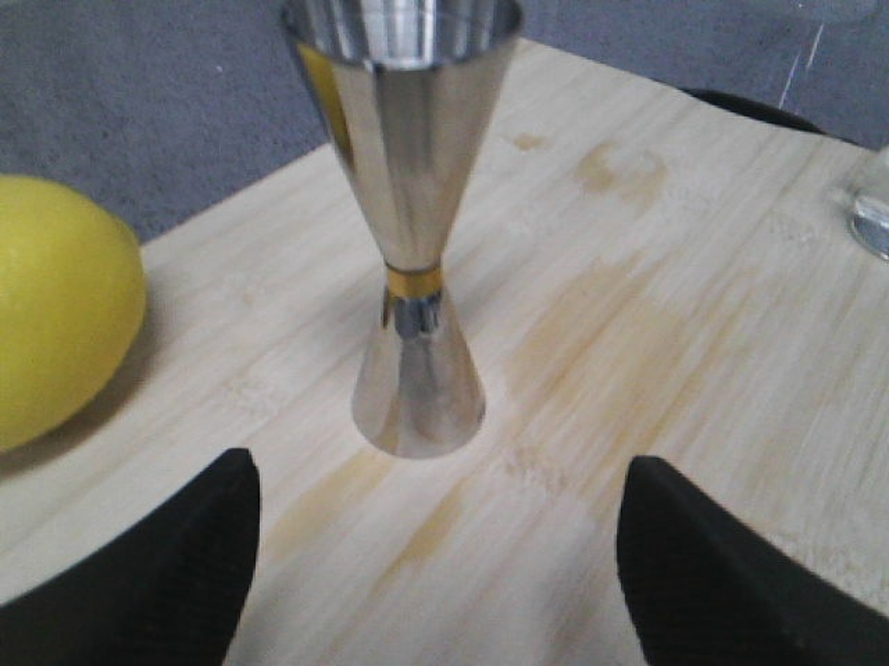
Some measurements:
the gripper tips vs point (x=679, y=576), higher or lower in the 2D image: higher
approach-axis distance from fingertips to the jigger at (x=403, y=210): 0.05 metres
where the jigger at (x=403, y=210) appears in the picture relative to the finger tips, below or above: above
